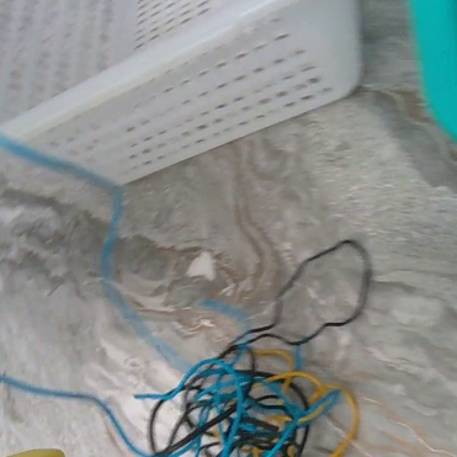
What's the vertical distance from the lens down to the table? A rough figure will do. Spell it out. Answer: twenty-two centimetres
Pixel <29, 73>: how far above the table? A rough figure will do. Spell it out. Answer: seven centimetres
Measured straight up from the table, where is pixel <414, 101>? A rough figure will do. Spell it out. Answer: zero centimetres
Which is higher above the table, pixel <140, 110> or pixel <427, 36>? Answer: pixel <427, 36>
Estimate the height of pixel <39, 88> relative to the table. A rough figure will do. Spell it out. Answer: six centimetres
